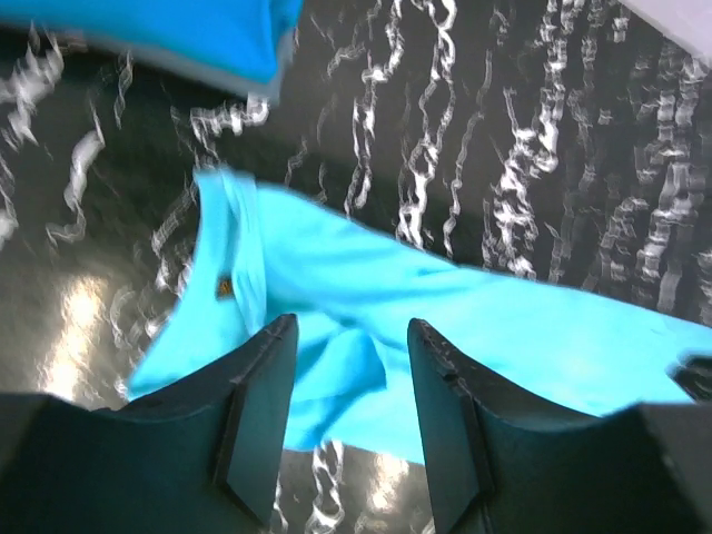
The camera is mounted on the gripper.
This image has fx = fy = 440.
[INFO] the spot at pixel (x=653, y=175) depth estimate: 50 centimetres
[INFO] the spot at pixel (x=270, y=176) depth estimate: 33 centimetres
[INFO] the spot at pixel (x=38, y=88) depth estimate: 27 centimetres
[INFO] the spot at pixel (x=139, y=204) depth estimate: 30 centimetres
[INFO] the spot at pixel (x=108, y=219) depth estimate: 29 centimetres
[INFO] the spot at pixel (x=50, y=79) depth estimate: 28 centimetres
